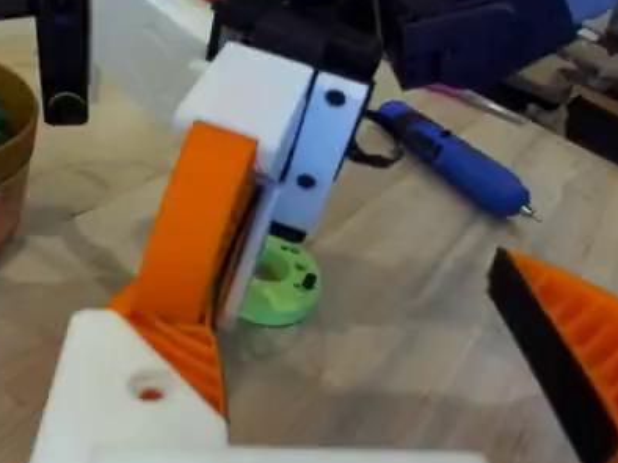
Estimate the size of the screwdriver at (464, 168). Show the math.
Physical size ≈ 22.0 cm
Edge pixels: (377, 110), (539, 218)
Apparent size = √((539 - 377)² + (218 - 110)²) = 195 px
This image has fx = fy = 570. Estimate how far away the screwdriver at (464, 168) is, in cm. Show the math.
Depth = focal length · physical size / apparent size = 570 · 22.0 / 195 = 64.3 cm
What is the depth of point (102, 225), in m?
0.428
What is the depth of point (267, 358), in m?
0.371
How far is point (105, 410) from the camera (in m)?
0.099
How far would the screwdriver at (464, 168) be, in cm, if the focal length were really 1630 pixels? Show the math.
Depth = focal length · physical size / apparent size = 1630 · 22.0 / 195 = 183.9 cm
